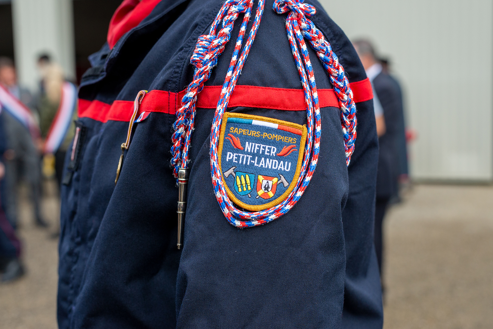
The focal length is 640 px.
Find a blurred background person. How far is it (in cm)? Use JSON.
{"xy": [386, 135], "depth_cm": 417.5}
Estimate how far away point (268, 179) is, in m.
1.21
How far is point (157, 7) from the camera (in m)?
1.47
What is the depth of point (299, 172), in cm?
119.9
